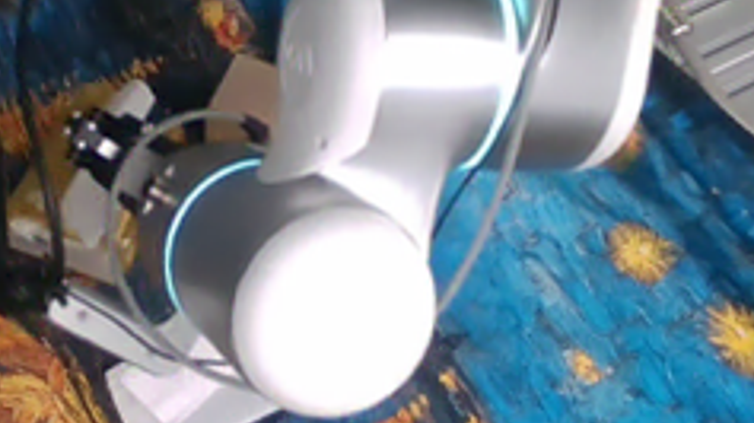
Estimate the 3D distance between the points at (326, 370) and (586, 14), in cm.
20.1
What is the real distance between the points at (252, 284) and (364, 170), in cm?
6.9
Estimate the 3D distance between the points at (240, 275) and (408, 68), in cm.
11.6
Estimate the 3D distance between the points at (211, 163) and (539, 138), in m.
0.173
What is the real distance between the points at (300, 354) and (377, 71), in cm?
12.9
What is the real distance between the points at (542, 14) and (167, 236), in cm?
21.9
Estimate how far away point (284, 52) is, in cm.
67.1
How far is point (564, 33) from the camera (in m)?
0.656
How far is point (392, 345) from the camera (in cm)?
60.4
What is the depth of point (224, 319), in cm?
65.2
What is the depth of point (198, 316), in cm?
69.6
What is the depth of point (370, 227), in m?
0.612
